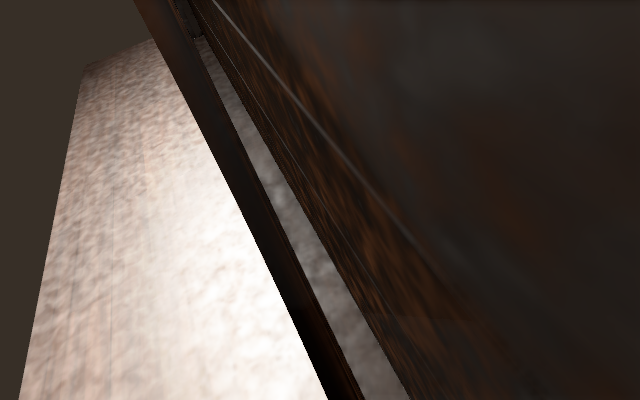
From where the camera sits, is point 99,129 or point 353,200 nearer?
point 353,200

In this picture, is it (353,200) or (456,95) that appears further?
(353,200)

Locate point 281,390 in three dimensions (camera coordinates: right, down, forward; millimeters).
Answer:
(-81, 400, 856)

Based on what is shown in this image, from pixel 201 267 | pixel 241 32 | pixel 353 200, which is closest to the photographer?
pixel 353 200

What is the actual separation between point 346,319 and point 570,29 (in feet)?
2.947

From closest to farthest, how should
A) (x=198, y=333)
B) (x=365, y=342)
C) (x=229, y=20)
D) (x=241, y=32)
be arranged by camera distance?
(x=241, y=32)
(x=229, y=20)
(x=365, y=342)
(x=198, y=333)

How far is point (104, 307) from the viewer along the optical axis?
116.0 centimetres

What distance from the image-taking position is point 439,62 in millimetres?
151

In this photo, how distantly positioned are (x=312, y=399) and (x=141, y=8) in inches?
35.73

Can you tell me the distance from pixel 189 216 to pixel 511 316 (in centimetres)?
127.7

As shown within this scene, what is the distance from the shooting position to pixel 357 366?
33.49 inches

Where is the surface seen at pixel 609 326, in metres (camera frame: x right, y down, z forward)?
(0.091, 0.040, 0.128)

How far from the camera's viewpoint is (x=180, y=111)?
1.950 meters

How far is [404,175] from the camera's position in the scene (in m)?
0.243

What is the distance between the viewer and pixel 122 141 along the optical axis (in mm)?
1882

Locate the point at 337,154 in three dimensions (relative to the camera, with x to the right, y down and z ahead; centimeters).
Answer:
(1.7, -4.4, 39.8)

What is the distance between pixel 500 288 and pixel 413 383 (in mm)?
518

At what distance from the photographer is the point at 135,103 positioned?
2.163 metres

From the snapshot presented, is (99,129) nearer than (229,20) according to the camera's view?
No

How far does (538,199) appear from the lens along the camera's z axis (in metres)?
0.133

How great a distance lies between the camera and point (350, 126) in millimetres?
307

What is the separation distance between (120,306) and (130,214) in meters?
0.409

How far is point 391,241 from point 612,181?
0.252 meters
